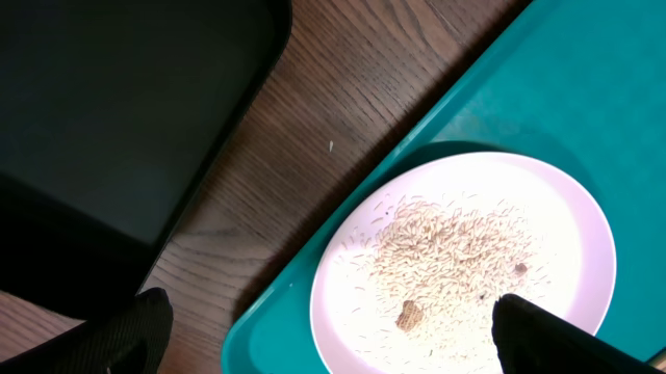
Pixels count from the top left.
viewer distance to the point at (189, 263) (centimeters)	20.6
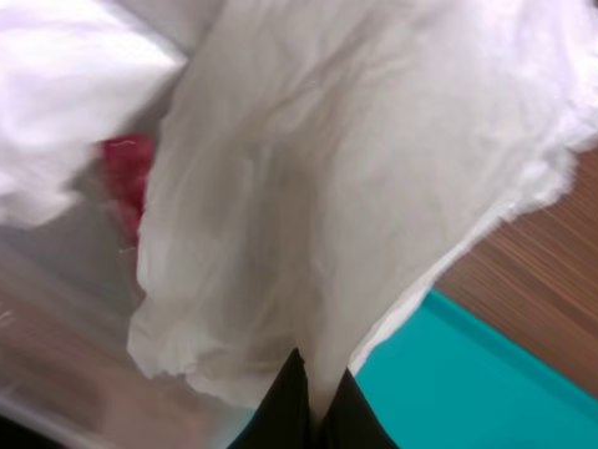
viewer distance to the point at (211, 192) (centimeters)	24.0
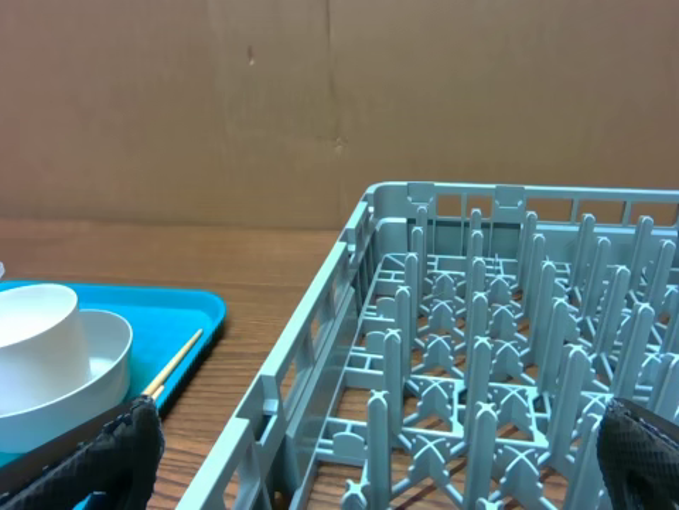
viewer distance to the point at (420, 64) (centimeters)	53.0
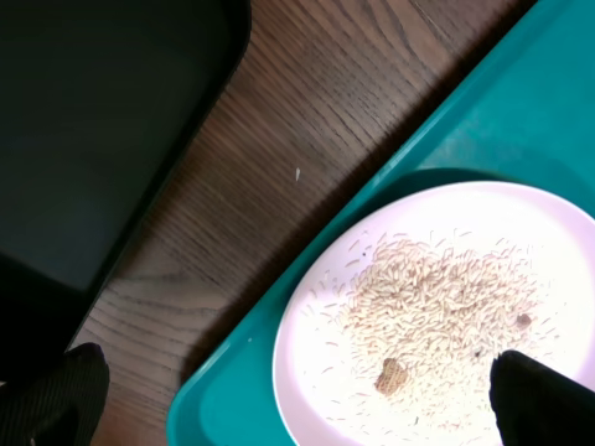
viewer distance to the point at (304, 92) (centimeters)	18.1
